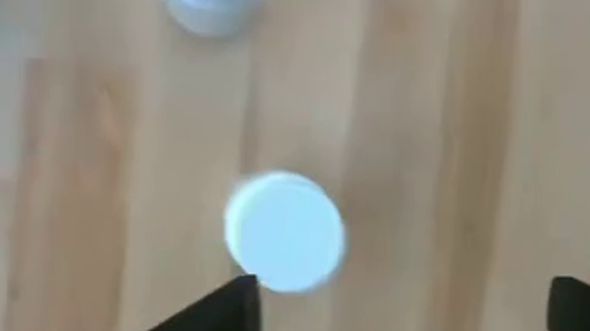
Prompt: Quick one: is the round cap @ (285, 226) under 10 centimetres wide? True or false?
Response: true

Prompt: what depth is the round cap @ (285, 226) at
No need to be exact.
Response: about 19 centimetres

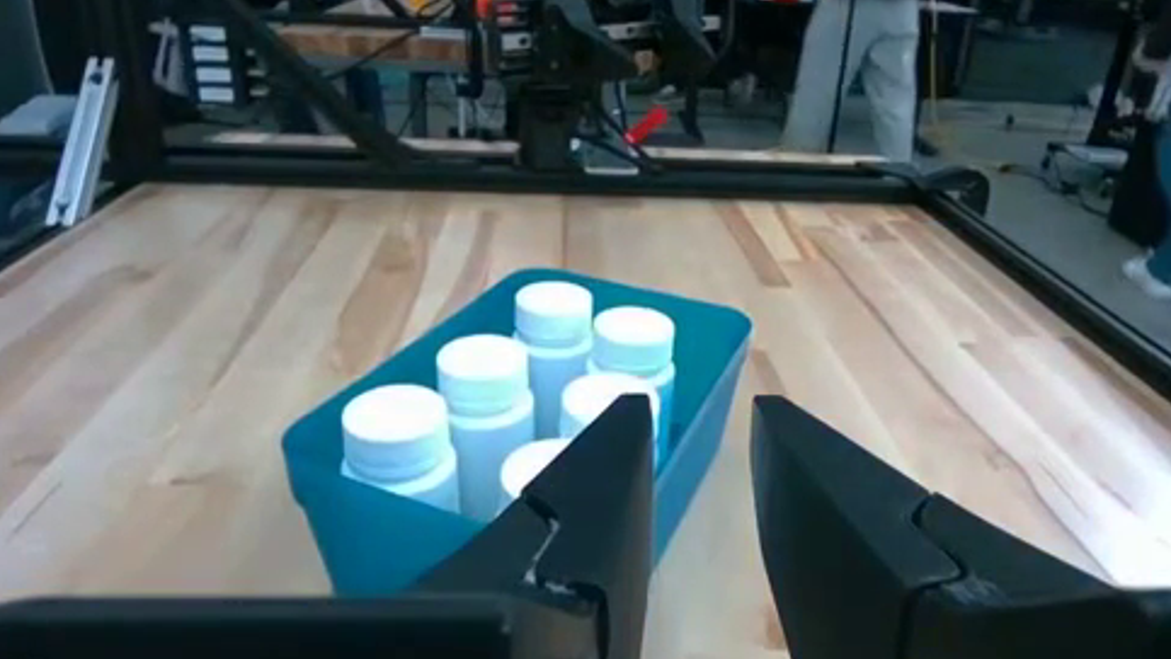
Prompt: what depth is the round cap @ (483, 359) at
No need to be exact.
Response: about 30 centimetres

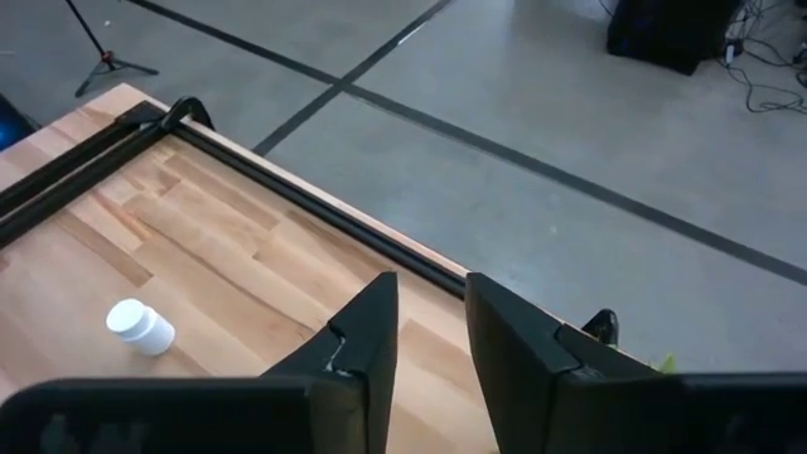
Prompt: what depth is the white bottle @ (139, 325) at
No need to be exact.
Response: about 42 centimetres

